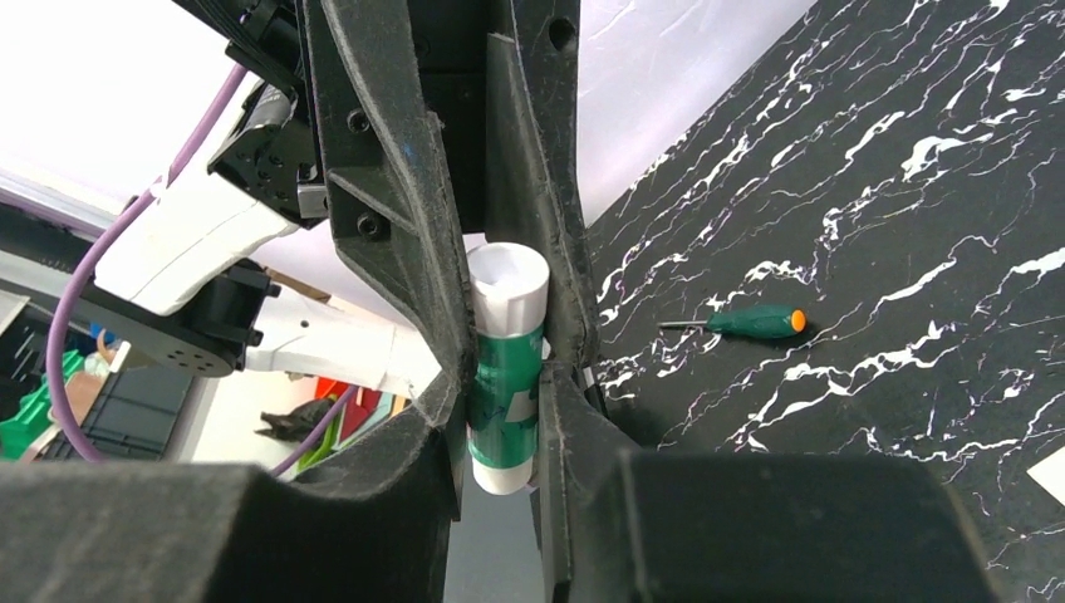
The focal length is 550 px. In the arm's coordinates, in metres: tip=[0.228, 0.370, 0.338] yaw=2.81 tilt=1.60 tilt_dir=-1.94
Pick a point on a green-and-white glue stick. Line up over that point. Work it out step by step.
Green-and-white glue stick: pixel (508, 266)
Spot straight below the gripper: (504, 371)
Offset right in the picture ≈ 0.031 m
Offset up in the picture ≈ -0.001 m
Picture right, in the arm's axes = (cos(yaw), sin(yaw)) = (cos(2.81), sin(2.81)) = (-0.946, 0.326)
Picture up, in the arm's axes = (-sin(yaw), cos(yaw)) = (-0.326, -0.946)
Move = offset right * picture right + offset up * picture up = 0.031 * (-0.946, 0.326) + (-0.001) * (-0.326, -0.946) = (-0.029, 0.011) m
Goal = tip + move = (0.228, 0.370) + (-0.029, 0.011) = (0.199, 0.381) m
Length of the move = sqrt((-0.029)^2 + 0.011^2) = 0.031 m
Lined up before the move (within 0.02 m)? 0.031 >= 0.02, so no
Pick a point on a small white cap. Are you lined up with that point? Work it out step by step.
Small white cap: pixel (500, 483)
Spot straight below the gripper: (504, 371)
Offset right in the picture ≈ -0.019 m
Offset up in the picture ≈ -0.021 m
Picture right, in the arm's axes = (cos(yaw), sin(yaw)) = (cos(2.81), sin(2.81)) = (-0.946, 0.326)
Picture up, in the arm's axes = (-sin(yaw), cos(yaw)) = (-0.326, -0.946)
Move = offset right * picture right + offset up * picture up = -0.019 * (-0.946, 0.326) + (-0.021) * (-0.326, -0.946) = (0.025, 0.014) m
Goal = tip + move = (0.228, 0.370) + (0.025, 0.014) = (0.253, 0.384) m
Length of the move = sqrt(0.025^2 + 0.014^2) = 0.029 m
Lined up (within 0.02 m)? 0.029 >= 0.02, so no
